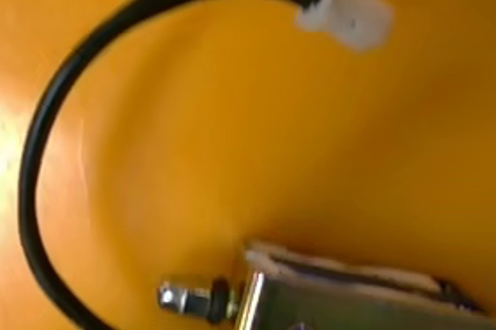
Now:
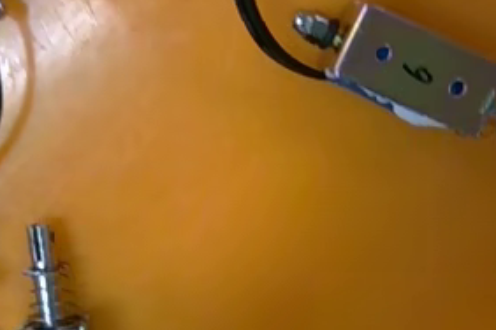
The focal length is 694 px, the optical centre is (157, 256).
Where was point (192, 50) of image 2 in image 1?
out of view
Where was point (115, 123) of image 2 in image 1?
out of view
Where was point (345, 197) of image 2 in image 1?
out of view
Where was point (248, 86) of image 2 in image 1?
out of view
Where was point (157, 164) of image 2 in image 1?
out of view
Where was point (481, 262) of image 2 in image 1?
out of view
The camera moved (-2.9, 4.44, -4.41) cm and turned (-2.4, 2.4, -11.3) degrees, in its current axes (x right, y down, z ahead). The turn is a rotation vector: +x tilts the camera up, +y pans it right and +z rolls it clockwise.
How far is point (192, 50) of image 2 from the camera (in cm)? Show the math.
Same point in image 1: out of view, so can't triangulate
Depth by eye ≈ 13.9 cm
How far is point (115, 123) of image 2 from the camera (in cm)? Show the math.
Same point in image 1: out of view, so can't triangulate
Depth by eye ≈ 14.4 cm
